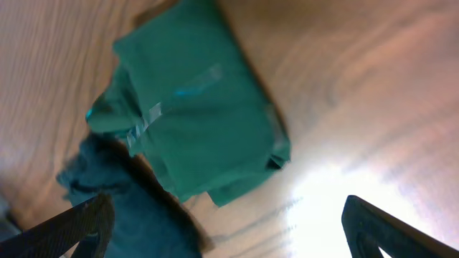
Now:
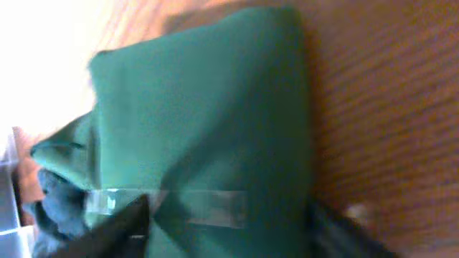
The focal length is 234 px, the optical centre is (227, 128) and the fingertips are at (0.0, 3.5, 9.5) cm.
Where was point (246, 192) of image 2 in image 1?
[219, 63]
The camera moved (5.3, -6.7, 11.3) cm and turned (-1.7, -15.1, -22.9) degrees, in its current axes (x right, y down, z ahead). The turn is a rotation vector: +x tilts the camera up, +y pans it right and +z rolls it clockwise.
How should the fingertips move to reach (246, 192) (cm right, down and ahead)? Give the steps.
Match in image 1: (219, 63)
Lens distortion: small
Without the rotation = (219, 63) rotated by (1.7, 15.1, 22.9) degrees = (309, 68)
Shift in y = 68 - 192 = -124 px
Pixels from centre = 68 - 128 = -60 px
Depth = (focal length * move down - pixels from centre * move ahead) / shift = (234 * (-6.7) - (-60) * 11.3) / (-124) = (-1567.8 - (-678)) / (-124) = -889.8 / (-124) = 7.2 cm
Right of the camera = (x - centre x) * depth / focal length = (246 - 227) * 7.2 / 234 = 0.6 cm
Down from the camera = (y - centre y) * depth / focal length = (192 - 128) * 7.2 / 234 = 2.0 cm
From the fingertips = (right, down, depth) - fingertips = (0.6, 2.0, 7.2) - (0.0, 3.5, 9.5) = (0.6, -1.5, -2.3) cm
Between the fingers? no
